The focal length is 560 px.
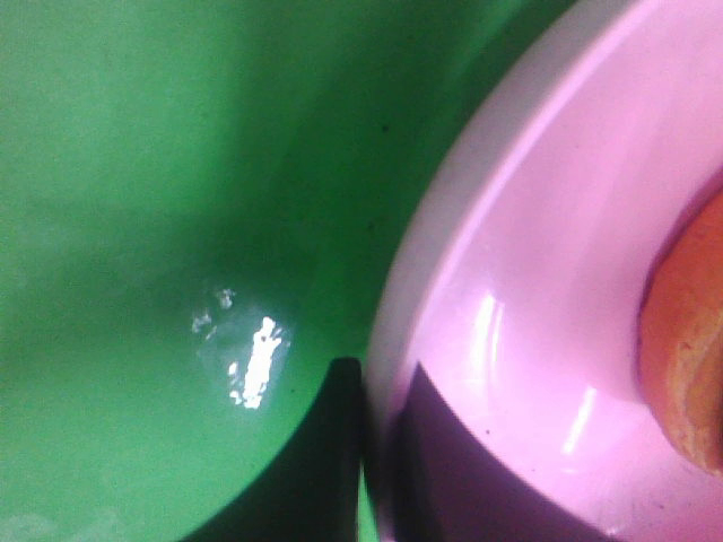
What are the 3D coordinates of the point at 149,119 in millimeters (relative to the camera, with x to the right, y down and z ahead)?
(-35, -22, 95)

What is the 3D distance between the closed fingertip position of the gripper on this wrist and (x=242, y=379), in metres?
0.028

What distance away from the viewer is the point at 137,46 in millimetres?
90

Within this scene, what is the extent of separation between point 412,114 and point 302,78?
2.3cm

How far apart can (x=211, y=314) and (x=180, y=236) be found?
0.065 ft

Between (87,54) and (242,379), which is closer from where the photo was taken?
(87,54)

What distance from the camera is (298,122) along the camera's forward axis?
103mm

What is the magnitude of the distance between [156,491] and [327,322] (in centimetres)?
5.7

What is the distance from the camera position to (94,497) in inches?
5.08

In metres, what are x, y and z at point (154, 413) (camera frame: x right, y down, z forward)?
(-0.045, 0.036, 0.124)

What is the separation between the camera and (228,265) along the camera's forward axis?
11.4cm

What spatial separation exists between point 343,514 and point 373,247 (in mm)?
65

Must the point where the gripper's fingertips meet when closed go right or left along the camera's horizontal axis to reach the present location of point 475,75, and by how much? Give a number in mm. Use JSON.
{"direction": "right", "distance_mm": 22}

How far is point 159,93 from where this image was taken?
0.093m

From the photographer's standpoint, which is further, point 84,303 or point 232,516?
point 84,303

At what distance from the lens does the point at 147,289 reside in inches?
4.36

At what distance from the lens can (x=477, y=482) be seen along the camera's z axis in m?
0.074

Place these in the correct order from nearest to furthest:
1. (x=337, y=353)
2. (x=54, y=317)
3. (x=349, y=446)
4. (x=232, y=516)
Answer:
1. (x=232, y=516)
2. (x=349, y=446)
3. (x=54, y=317)
4. (x=337, y=353)

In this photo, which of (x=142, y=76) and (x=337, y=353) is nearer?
(x=142, y=76)

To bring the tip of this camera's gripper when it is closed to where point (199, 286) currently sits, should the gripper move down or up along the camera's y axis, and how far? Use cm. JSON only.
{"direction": "up", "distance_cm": 2.4}

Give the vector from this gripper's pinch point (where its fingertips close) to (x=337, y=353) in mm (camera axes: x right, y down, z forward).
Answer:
(-6, -7, 13)

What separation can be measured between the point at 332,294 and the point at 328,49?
5.2 cm

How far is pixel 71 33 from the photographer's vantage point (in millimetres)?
88

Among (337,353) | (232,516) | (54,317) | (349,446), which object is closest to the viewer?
(232,516)

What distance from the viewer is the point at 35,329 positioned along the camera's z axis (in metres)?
0.107

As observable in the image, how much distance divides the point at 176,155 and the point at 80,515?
0.292 feet

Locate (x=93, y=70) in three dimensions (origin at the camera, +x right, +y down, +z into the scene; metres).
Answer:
(-0.043, -0.028, 0.090)
